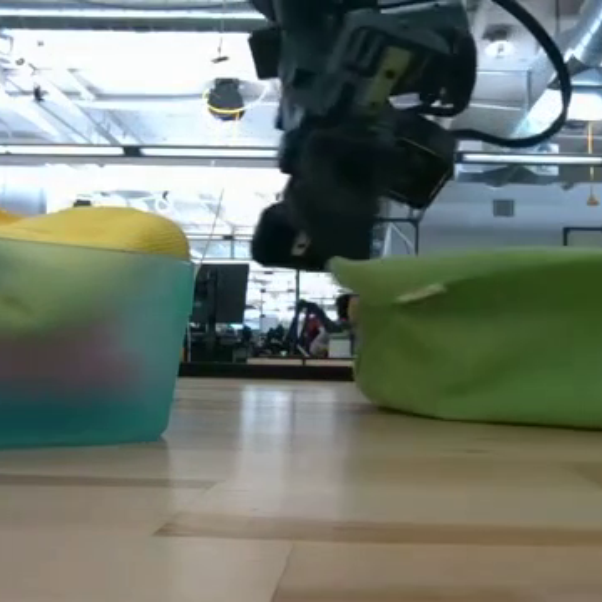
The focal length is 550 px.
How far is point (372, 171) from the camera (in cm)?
30.6
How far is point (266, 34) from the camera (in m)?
0.38
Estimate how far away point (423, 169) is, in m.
0.35
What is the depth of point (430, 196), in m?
0.37
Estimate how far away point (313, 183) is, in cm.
29.2
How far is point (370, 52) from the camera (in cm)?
27.5
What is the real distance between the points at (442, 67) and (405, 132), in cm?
6.8
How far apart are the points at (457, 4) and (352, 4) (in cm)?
7.0
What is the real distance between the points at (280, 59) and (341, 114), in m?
0.11
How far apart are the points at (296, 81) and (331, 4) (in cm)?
10.1
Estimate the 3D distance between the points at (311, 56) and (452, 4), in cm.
10.1
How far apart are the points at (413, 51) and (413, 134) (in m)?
0.08
